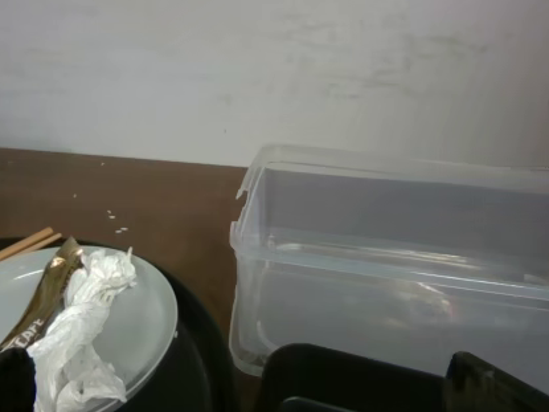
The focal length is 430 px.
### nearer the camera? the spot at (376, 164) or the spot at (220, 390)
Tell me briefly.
The spot at (220, 390) is closest.

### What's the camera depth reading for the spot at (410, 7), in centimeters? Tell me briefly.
It's roughly 53.9 cm from the lens.

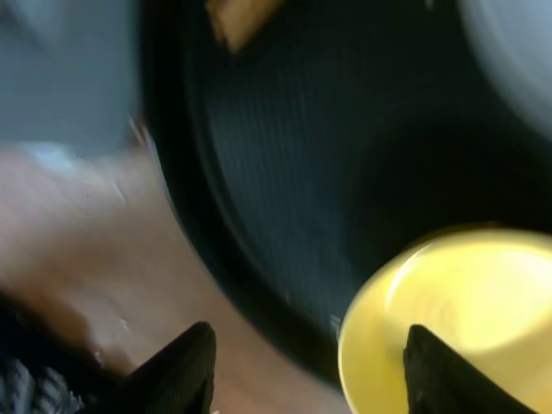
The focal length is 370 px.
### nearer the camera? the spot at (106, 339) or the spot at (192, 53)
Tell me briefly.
The spot at (192, 53) is closest.

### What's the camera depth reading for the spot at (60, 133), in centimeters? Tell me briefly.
It's roughly 24.1 cm from the lens.

